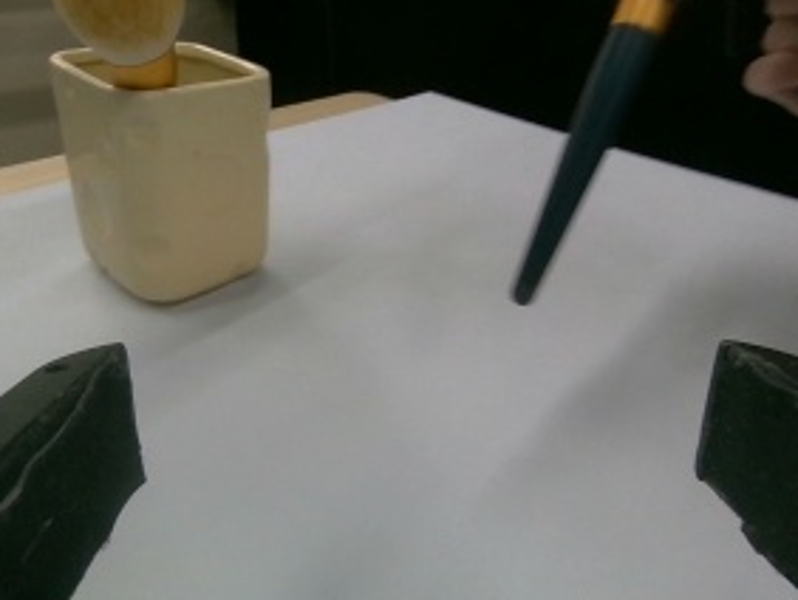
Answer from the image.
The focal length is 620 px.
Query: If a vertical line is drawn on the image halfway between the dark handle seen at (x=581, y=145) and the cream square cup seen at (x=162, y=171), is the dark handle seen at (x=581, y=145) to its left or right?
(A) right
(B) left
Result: (A)
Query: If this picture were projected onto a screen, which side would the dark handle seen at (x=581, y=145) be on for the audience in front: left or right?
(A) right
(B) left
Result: (A)
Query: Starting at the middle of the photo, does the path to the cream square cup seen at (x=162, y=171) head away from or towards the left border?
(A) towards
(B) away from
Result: (A)
